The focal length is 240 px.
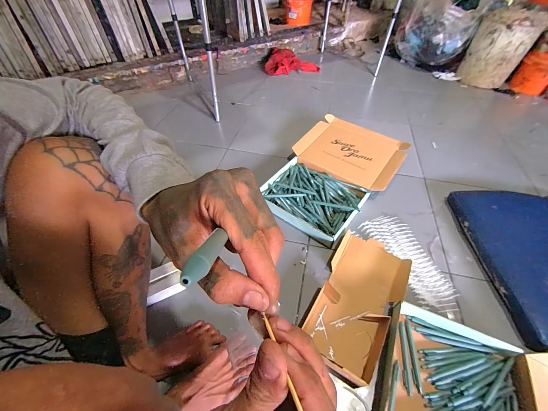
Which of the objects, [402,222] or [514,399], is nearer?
[514,399]

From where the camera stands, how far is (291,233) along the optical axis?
0.750 meters

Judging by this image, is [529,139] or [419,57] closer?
[529,139]

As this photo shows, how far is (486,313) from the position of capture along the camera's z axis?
1.913 feet

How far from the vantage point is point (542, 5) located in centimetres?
112.4

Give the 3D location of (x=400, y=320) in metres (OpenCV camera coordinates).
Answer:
(0.305, 0.278, 0.574)

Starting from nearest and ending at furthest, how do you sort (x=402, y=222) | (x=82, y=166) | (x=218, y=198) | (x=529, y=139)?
(x=218, y=198)
(x=82, y=166)
(x=402, y=222)
(x=529, y=139)

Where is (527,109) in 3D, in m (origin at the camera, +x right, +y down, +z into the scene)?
(1.302, -0.494, 1.225)

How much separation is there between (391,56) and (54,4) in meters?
1.878

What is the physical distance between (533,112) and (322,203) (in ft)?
4.233

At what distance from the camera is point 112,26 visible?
116.8cm

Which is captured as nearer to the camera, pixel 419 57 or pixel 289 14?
pixel 419 57

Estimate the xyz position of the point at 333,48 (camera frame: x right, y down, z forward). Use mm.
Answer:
(447, -1185, 1795)

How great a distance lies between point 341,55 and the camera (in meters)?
1.735

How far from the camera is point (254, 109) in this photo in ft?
4.062

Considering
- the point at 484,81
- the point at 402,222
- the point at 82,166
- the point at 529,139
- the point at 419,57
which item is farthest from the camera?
the point at 419,57

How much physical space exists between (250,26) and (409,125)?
1183 millimetres

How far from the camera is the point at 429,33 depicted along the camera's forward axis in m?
1.401

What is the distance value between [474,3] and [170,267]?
1.936m

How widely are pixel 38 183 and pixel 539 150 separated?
1.573m

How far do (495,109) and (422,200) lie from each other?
902 millimetres

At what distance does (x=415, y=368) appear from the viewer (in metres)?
0.519

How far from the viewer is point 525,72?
1.265 m
